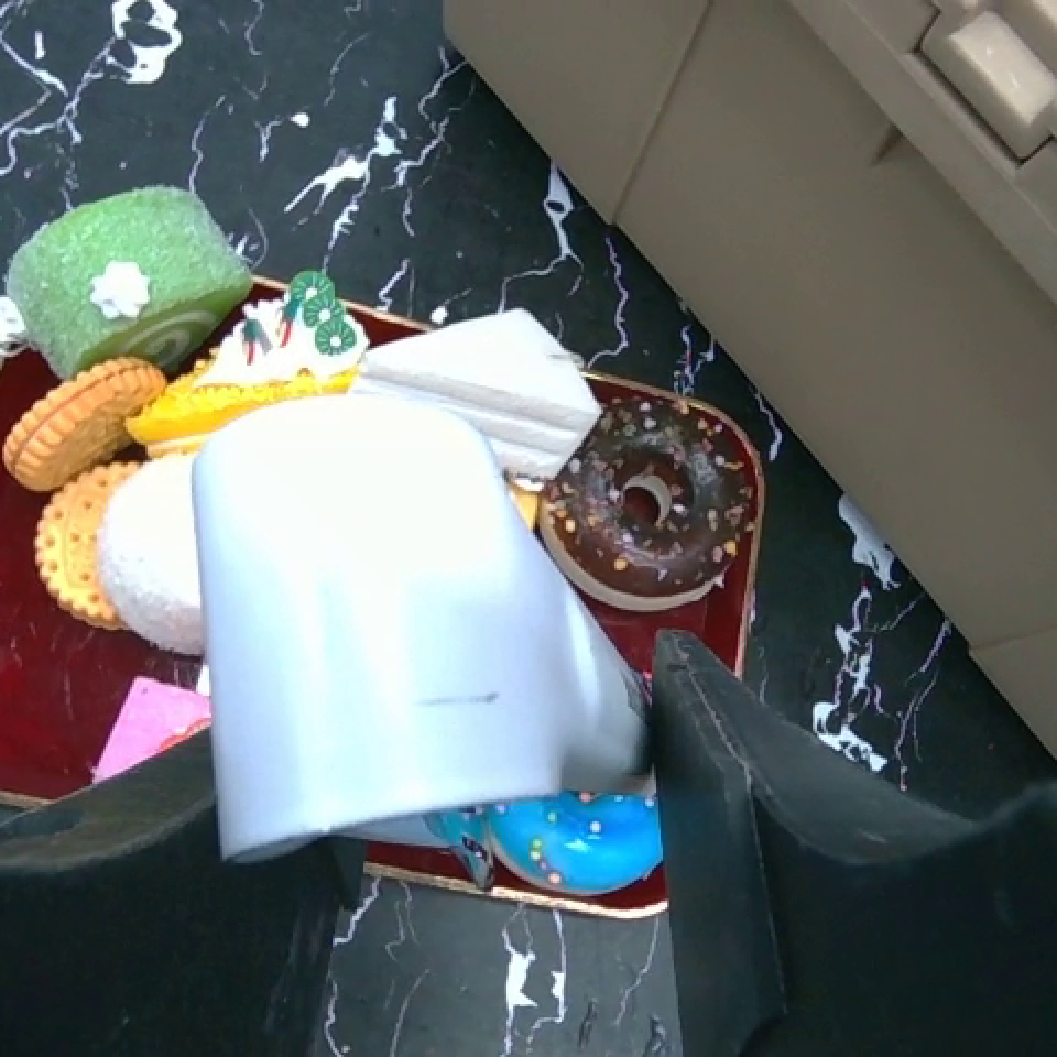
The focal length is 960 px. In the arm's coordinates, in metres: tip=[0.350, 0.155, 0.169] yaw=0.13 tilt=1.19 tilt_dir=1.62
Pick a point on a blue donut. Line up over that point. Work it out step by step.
Blue donut: at (580, 837)
Where the gripper would land: (515, 651)
Error right in the picture ≈ 0.036 m
Error up in the picture ≈ -0.027 m
Picture right, in the arm's axes = (cos(yaw), sin(yaw)) = (cos(0.13), sin(0.13)) = (0.992, 0.130)
Picture up, in the arm's axes = (-sin(yaw), cos(yaw)) = (-0.130, 0.992)
Move = error right × picture right + error up × picture up = 0.036 × (0.992, 0.130) + (-0.027) × (-0.130, 0.992) = (0.039, -0.022) m
Target = tip + move = (0.350, 0.155) + (0.039, -0.022) = (0.389, 0.133) m
Length of the move = √(0.039² + (-0.022)²) = 0.045 m
Lined up before moving (within 0.02 m)? 0.045 ≥ 0.02, so no
